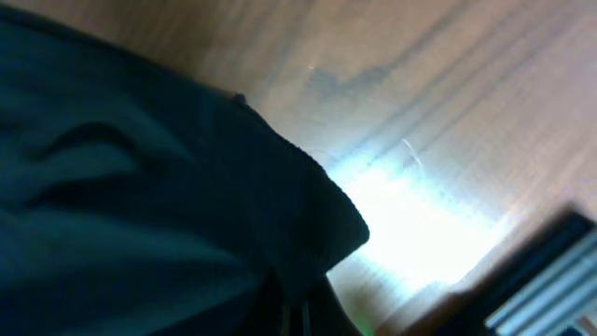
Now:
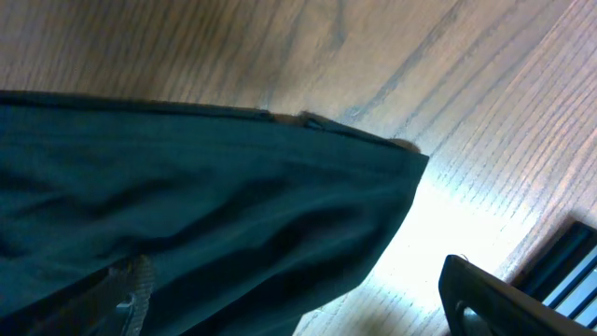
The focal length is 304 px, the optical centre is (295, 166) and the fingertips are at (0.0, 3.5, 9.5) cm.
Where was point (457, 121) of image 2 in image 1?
[476, 97]
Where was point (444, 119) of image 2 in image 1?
[464, 94]
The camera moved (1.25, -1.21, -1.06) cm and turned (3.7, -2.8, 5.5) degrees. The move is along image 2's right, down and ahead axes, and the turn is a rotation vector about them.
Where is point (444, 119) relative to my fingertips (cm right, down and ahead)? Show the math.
In image 1: (464, 94)
Lens distortion: small
With the camera's turn undone = (464, 94) rotated by (-3.7, 2.8, -5.5) degrees = (474, 96)
Disparity in x = 474 - 444 = 30 px
Pixels from centre = 474 - 295 = 179 px
Depth = (focal length * move right - pixels from centre * move ahead) / disparity = (304 * 1.25 - 179 * (-1.06)) / 30 = (380 - (-189.74)) / 30 = 569.74 / 30 = 19.0 cm
Right of the camera = (x - centre x) * depth / focal length = (444 - 295) * 19.0 / 304 = 9.3 cm
Down from the camera = (y - centre y) * depth / focal length = (119 - 166) * 19.0 / 304 = -2.9 cm
From the fingertips = (right, down, depth) - fingertips = (9.3, -2.9, 19.0) - (0.0, 3.5, 9.5) = (9.3, -6.4, 9.5) cm
Would closing now pinch that exact spot? no
